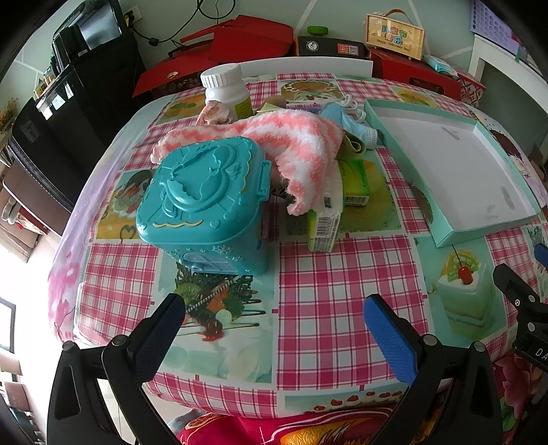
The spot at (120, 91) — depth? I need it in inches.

Around 16.9 in.

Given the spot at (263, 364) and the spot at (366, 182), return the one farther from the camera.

The spot at (366, 182).

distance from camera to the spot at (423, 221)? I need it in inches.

Around 6.9 in.

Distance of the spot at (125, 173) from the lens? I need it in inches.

Around 10.3 in.

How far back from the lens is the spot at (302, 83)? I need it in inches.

Around 13.5 in.

